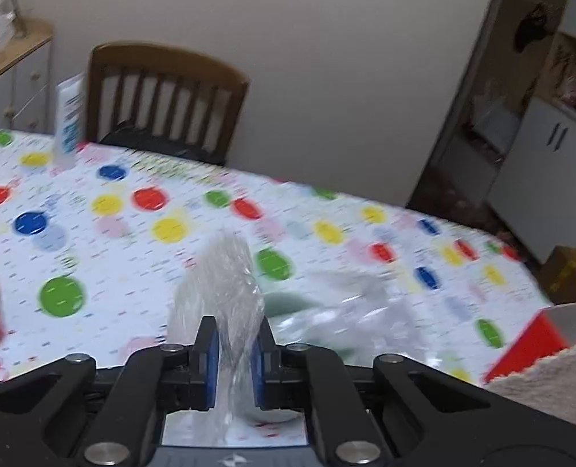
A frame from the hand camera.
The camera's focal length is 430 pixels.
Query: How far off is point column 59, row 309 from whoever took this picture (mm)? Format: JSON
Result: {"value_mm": 330}
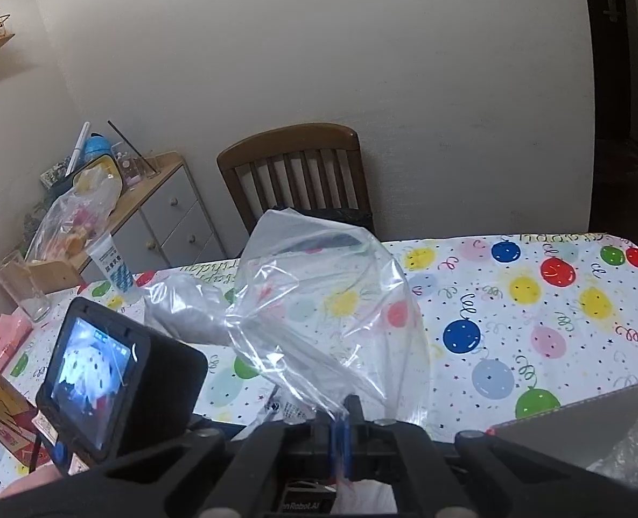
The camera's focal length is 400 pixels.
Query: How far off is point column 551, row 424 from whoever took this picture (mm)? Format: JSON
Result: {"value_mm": 179}
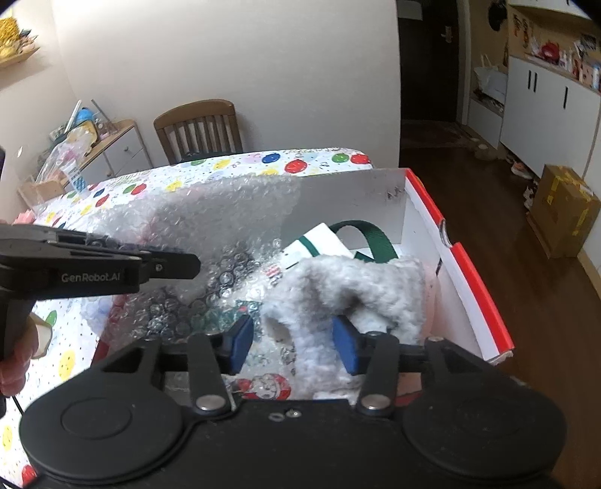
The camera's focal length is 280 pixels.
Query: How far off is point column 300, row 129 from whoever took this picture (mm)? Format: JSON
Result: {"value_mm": 1187}
